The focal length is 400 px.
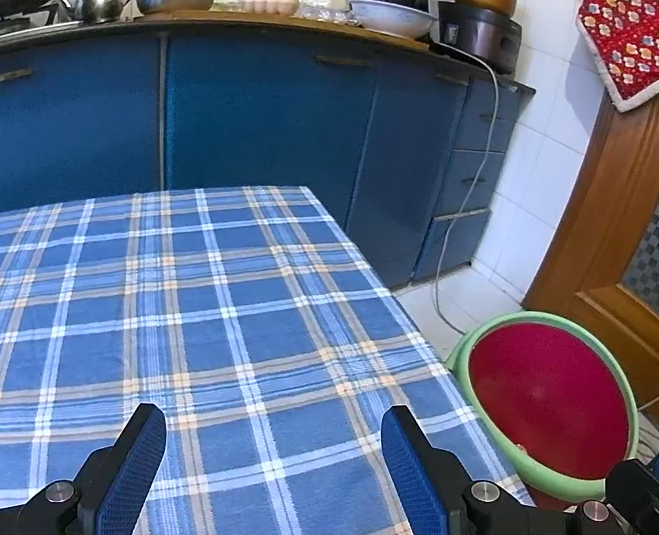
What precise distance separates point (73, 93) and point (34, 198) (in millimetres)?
181

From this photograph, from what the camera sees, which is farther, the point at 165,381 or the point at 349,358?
the point at 349,358

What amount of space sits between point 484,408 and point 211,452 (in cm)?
44.7

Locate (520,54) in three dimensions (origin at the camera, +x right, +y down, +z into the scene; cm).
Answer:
(72.3, -78.8, 121.4)

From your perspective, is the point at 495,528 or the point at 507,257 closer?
the point at 495,528

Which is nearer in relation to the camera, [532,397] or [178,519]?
[178,519]

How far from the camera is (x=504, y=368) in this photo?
0.494m

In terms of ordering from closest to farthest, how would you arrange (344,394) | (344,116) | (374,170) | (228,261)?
(344,394) < (228,261) < (344,116) < (374,170)

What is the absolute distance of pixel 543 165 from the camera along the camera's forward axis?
1297 millimetres

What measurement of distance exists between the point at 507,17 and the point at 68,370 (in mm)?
1417

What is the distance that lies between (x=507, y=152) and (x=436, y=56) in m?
0.659

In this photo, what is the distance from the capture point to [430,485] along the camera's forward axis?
0.078 m

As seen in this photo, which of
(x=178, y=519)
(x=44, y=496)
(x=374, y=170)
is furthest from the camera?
(x=374, y=170)

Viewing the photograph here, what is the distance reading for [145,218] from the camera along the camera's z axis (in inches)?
17.77

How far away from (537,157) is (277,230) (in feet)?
4.060

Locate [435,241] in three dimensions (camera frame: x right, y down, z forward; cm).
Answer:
(37.0, -9.3, 136.4)

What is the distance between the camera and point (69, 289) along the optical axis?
1.067ft

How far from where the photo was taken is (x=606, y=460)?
355 millimetres

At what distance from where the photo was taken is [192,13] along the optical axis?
1.726 ft

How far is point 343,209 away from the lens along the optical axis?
99.3 cm

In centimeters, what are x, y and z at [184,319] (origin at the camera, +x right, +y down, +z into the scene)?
(-12.2, 4.3, 32.2)

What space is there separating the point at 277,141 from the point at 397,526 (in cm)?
70.4

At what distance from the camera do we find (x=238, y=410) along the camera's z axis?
0.258 meters
